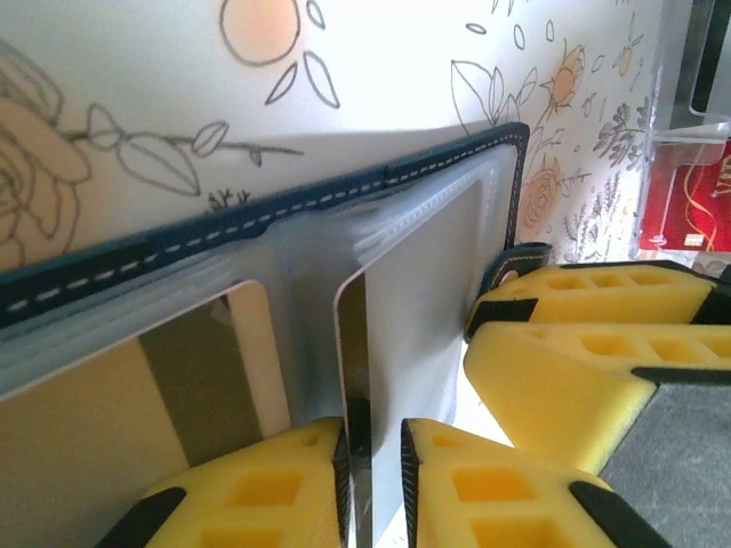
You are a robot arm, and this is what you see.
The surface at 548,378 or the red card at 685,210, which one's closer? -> surface at 548,378
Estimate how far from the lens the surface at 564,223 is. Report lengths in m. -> 0.176
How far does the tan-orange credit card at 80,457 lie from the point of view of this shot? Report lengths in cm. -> 5.6
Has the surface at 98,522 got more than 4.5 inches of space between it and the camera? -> no
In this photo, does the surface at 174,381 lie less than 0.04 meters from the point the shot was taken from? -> no
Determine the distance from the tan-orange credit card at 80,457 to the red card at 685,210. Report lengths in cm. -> 29.0
